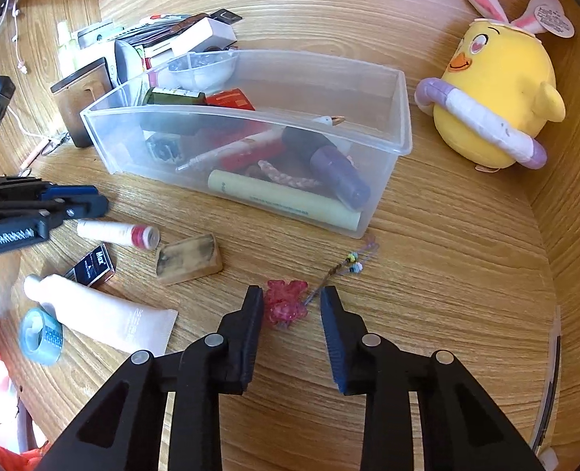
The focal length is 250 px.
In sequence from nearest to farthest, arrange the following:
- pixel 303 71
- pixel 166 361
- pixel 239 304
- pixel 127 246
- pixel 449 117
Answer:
pixel 166 361 → pixel 239 304 → pixel 127 246 → pixel 449 117 → pixel 303 71

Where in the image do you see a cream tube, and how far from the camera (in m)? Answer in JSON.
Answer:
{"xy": [286, 200], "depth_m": 0.151}

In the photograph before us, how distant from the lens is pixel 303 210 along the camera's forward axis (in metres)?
0.15

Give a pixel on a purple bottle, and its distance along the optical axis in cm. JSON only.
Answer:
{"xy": [338, 173], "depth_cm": 11.7}

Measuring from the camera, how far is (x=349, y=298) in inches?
5.10

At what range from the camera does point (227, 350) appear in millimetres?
74

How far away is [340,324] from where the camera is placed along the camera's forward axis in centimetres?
8.7

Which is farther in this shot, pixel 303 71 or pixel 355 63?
pixel 303 71

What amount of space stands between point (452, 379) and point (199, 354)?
0.259 ft

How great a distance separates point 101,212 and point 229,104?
15.6cm

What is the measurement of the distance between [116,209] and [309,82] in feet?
0.73

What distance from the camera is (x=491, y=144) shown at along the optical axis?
14.0cm

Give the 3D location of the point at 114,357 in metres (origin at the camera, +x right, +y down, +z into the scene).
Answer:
(-0.102, 0.071, 0.103)

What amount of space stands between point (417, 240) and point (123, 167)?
0.864 feet

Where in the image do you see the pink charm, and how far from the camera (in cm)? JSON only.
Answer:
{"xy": [285, 303], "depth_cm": 12.5}

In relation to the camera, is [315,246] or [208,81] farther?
[208,81]

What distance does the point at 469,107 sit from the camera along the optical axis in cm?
13.8

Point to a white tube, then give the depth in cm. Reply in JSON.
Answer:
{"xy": [107, 316], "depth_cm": 10.8}

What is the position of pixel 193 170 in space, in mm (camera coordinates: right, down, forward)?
(-68, -46, 160)

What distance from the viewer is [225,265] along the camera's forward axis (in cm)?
14.3

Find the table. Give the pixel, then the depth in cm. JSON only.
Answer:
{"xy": [453, 288], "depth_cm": 13.0}

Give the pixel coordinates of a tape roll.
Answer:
(42, 336)

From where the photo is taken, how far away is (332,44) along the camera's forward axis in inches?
10.41
